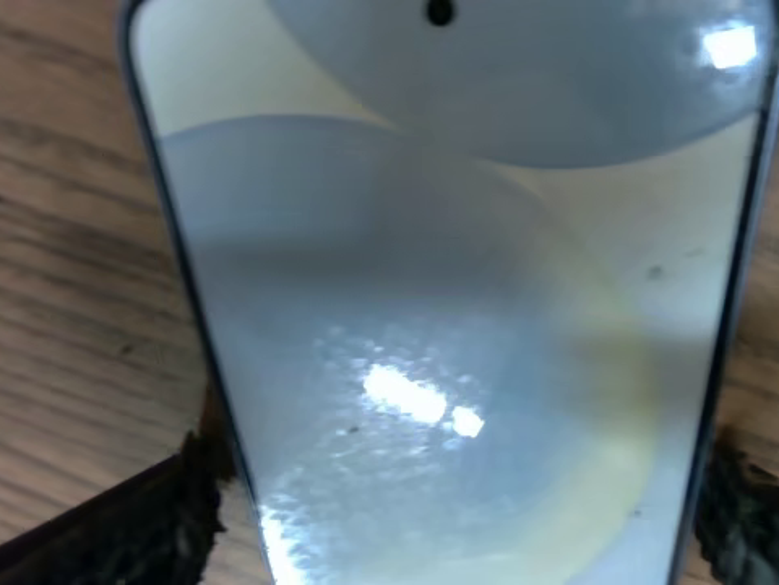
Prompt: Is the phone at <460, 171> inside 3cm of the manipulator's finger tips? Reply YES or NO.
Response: NO

